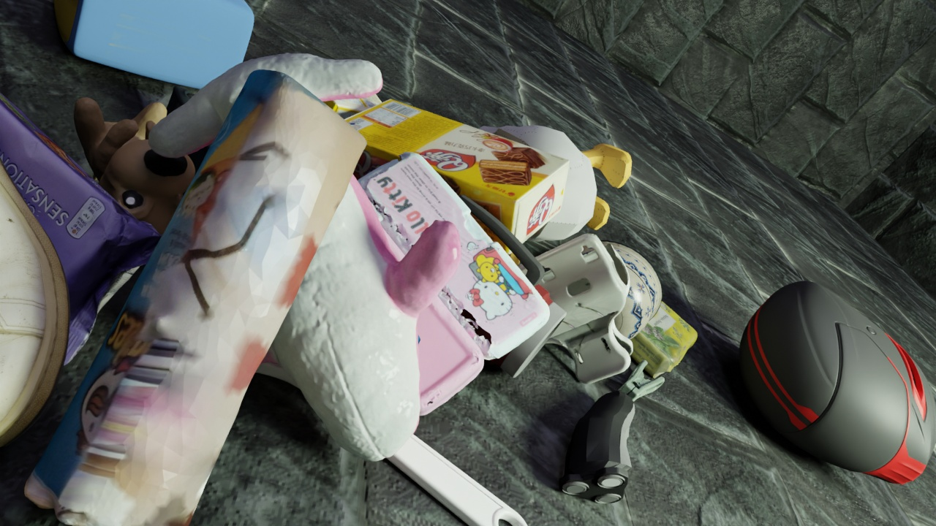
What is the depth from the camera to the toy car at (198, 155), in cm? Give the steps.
Opposite edges: (176, 85), (198, 168)
Actual span across the line of sight ≈ 7.6 cm
Span in the image = √((198 - 176)² + (168 - 85)²) = 86 px
Focal length ≈ 670 px
Depth = focal length × actual span / span in the image = 670 × 7.6 / 86 = 59.2 cm
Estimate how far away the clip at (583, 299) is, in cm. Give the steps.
Opposite edges: (579, 235), (594, 382)
Actual span across the line of sight ≈ 15.0 cm
Span in the image = √((594 - 579)² + (382 - 235)²) = 148 px
Depth = focal length × actual span / span in the image = 670 × 15.0 / 148 = 67.9 cm
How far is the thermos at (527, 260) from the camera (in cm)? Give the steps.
Opposite edges: (479, 203), (509, 375)
Actual span across the line of sight ≈ 16.0 cm
Span in the image = √((509 - 479)² + (375 - 203)²) = 175 px
Depth = focal length × actual span / span in the image = 670 × 16.0 / 175 = 61.3 cm
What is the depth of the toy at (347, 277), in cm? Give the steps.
Opposite edges: (211, 80), (414, 432)
Actual span across the line of sight ≈ 27.3 cm
Span in the image = √((414 - 211)² + (432 - 80)²) = 406 px
Depth = focal length × actual span / span in the image = 670 × 27.3 / 406 = 45.1 cm
